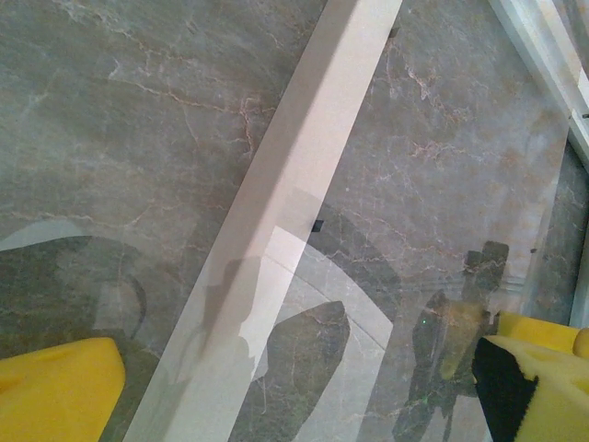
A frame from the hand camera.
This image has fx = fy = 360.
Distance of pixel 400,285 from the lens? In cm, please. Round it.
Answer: About 18 centimetres.
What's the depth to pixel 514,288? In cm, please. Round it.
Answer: About 25 centimetres.
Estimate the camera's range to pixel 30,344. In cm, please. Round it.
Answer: About 9 centimetres.
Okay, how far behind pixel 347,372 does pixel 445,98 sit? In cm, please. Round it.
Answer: About 4 centimetres.
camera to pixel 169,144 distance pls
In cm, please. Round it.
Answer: About 11 centimetres.
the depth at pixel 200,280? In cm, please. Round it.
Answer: About 12 centimetres.
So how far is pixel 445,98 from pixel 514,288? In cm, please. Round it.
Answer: About 15 centimetres.
